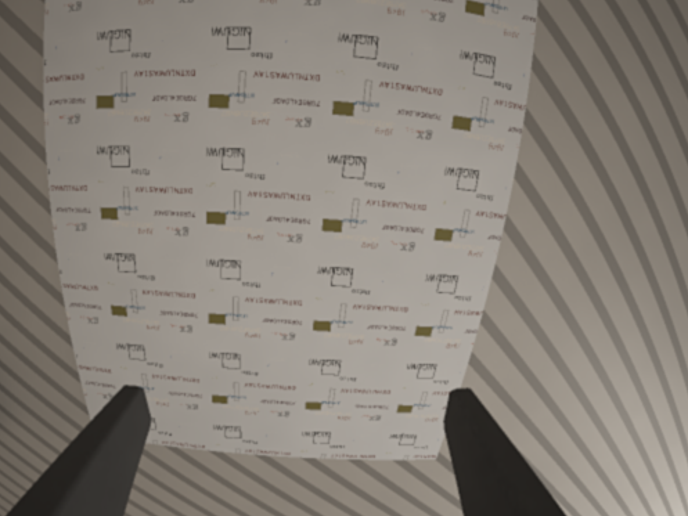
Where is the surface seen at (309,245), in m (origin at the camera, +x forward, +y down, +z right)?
(0.199, -0.005, -0.015)

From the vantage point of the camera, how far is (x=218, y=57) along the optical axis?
0.166m

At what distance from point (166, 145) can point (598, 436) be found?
0.315m

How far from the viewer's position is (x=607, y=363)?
242mm

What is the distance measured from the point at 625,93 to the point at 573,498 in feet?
0.956

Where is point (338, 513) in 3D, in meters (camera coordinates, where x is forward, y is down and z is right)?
(0.273, 0.171, -0.001)

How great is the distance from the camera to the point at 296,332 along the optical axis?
0.216 meters

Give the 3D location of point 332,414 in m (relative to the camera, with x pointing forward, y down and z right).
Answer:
(0.237, 0.084, -0.005)

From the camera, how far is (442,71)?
6.88 inches

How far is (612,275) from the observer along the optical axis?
0.219 meters

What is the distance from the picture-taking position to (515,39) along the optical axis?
6.72 inches

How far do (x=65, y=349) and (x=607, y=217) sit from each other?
0.290 m

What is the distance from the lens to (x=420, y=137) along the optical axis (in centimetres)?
18.5

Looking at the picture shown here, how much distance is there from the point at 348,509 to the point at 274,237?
0.637 feet

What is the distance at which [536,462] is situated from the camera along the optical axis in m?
0.270

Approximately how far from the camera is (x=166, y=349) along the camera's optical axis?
0.703 feet
